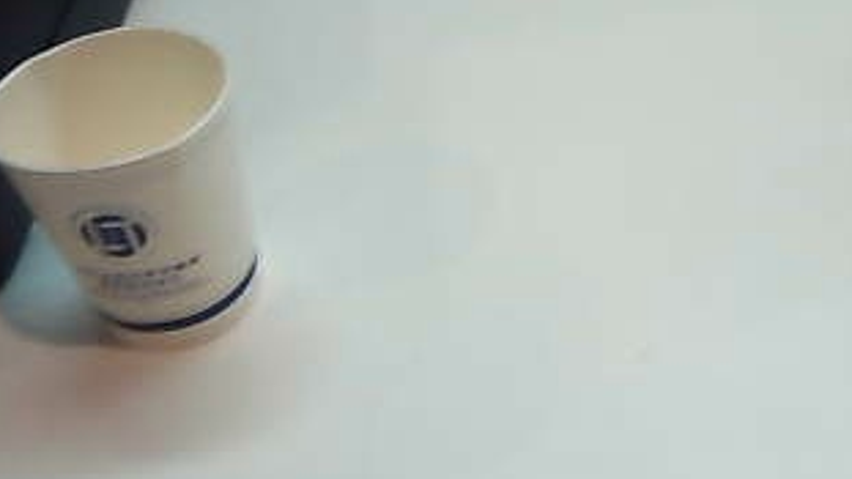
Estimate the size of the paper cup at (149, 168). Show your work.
Physical size ≈ 9.8 cm
Endpoints: (63, 46), (242, 301)
Size in the image = √((242 − 63)² + (301 − 46)²) = 312 px
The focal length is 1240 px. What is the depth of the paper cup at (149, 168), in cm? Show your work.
Distance = focal length × physical size ÷ size in the image = 1240 × 9.8 ÷ 312 = 38.9 cm
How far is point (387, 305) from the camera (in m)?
0.409
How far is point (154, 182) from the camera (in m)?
0.353
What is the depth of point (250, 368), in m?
0.394
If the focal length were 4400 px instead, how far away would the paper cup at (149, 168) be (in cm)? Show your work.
Distance = focal length × physical size ÷ size in the image = 4400 × 9.8 ÷ 312 = 138.2 cm
